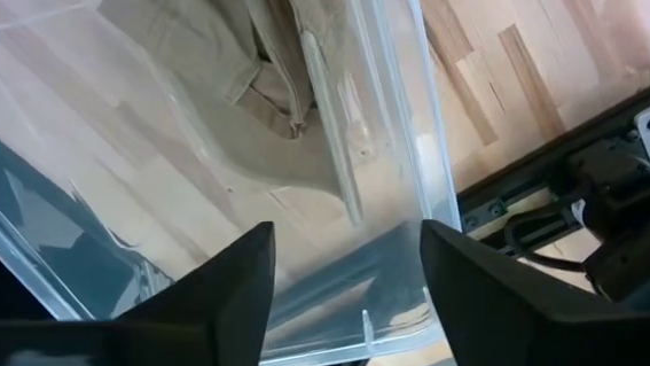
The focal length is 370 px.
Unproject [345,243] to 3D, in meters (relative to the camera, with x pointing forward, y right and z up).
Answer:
(0.346, 0.019, -0.056)

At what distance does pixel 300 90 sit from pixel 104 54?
0.153 metres

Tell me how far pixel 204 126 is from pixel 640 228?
0.273 m

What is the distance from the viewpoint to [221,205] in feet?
1.099

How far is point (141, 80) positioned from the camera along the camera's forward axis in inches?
11.02

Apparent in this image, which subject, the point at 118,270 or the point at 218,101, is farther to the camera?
the point at 118,270

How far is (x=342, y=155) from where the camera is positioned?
0.919 feet

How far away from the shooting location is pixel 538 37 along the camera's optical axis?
0.251 meters

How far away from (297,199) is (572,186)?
0.210m

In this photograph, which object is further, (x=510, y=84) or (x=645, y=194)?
(x=510, y=84)

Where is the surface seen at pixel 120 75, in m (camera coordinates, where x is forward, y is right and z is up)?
(0.279, -0.155, 0.082)

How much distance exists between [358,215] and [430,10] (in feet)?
0.549

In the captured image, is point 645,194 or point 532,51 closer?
point 645,194

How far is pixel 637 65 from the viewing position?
0.849ft

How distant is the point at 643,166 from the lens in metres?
0.215

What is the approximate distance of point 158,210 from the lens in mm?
342

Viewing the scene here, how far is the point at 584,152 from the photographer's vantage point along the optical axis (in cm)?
24.8
